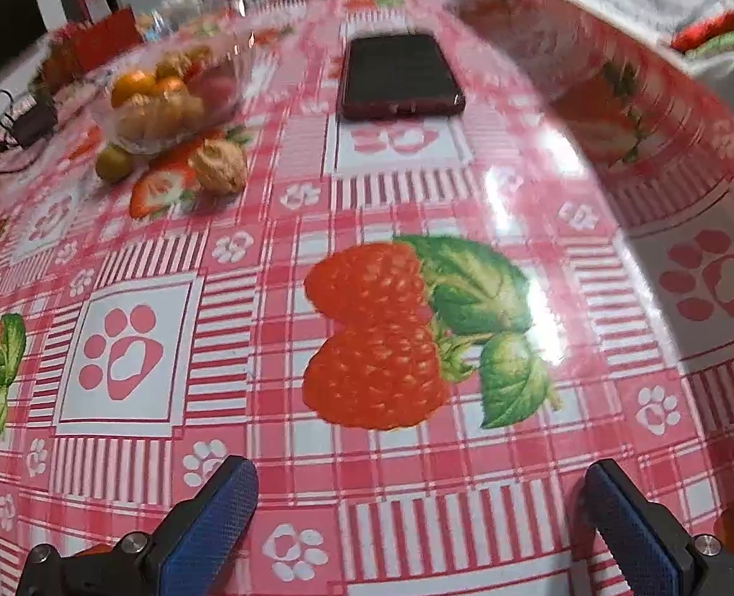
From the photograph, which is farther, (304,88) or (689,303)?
(304,88)

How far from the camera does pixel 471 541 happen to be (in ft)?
0.303

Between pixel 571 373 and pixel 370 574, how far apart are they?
92 millimetres

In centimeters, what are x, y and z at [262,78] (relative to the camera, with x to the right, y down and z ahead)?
(-9.0, -18.2, 27.9)

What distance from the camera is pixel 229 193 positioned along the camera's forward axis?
18.9cm

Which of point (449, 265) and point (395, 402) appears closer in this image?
point (395, 402)

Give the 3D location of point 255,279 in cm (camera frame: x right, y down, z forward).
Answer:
(-4.5, -0.8, 15.4)

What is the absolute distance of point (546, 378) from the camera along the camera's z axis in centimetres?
11.8

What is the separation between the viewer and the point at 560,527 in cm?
9.0

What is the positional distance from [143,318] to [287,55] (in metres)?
0.280

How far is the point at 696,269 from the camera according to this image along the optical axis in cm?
12.2

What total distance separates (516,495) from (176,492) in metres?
0.110

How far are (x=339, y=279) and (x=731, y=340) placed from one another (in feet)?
0.518

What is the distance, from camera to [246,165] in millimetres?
187

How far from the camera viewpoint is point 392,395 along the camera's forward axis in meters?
0.121

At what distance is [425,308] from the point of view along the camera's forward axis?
0.138 m

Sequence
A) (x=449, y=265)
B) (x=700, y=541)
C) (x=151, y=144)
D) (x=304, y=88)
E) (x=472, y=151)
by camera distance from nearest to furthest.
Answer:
1. (x=700, y=541)
2. (x=449, y=265)
3. (x=472, y=151)
4. (x=151, y=144)
5. (x=304, y=88)

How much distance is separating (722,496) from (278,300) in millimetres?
181

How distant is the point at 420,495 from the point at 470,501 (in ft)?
0.048

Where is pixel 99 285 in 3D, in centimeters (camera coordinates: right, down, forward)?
(-13.7, -1.1, 16.6)

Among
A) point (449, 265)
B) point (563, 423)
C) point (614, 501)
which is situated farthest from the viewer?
point (449, 265)

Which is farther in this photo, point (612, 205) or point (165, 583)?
point (612, 205)

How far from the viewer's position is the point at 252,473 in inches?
4.15
